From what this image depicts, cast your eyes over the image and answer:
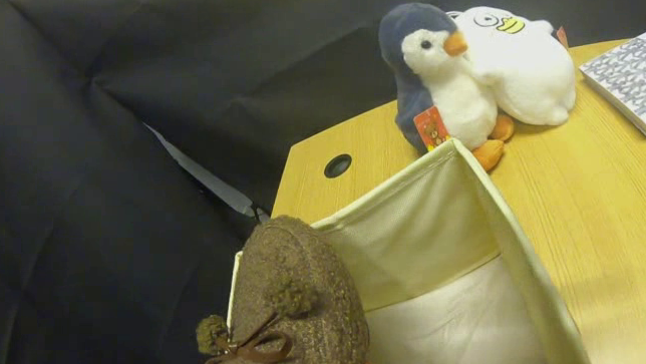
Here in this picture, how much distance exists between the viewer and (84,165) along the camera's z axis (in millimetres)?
629

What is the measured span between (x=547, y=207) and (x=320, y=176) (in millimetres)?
399

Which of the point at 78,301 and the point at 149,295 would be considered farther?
the point at 149,295

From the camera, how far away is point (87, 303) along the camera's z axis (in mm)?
535

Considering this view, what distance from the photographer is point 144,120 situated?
2.661 ft

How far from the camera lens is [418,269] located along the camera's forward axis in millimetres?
260

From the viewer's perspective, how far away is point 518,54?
305mm

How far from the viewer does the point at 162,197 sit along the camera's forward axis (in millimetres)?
759

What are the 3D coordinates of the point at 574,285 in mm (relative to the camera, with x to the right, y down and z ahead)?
(230, 96, 222)

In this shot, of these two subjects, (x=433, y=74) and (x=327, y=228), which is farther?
(x=433, y=74)

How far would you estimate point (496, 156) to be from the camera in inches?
14.15

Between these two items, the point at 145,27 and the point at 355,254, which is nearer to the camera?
the point at 355,254

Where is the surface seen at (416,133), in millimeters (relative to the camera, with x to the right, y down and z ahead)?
(103, -65, 358)

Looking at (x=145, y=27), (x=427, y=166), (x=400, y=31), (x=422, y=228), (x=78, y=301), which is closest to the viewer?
(x=427, y=166)

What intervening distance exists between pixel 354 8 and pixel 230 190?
2.202ft

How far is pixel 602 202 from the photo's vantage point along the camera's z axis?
0.829 ft

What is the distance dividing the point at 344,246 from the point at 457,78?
0.821 feet

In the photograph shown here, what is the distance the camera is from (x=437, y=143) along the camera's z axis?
356 millimetres

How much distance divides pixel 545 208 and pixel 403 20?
0.276 m

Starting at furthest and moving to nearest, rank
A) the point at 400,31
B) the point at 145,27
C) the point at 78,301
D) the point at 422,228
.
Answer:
the point at 145,27 > the point at 78,301 > the point at 400,31 > the point at 422,228

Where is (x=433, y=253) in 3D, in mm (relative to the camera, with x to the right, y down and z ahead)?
(89, 63, 247)

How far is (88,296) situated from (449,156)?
2.443 feet

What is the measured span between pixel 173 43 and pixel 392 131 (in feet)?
1.834
